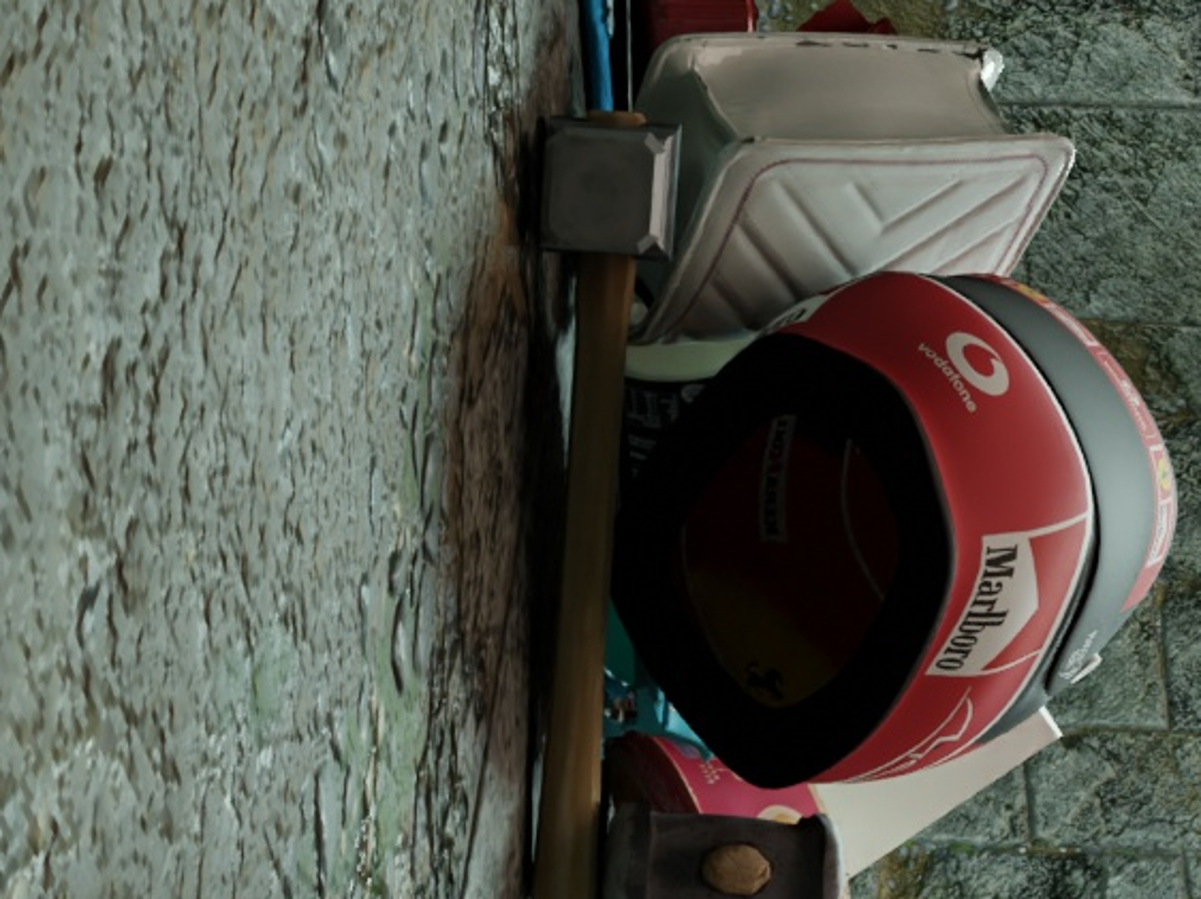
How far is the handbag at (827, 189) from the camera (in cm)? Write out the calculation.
Edge pixels: (678, 164), (1072, 164)
Actual size ≈ 18.2 cm
Apparent size = 1072 - 678 = 394 px
Focal length ≈ 1960 px
Distance from the camera = focal length × actual size / apparent size = 1960 × 18.2 / 394 = 90.5 cm
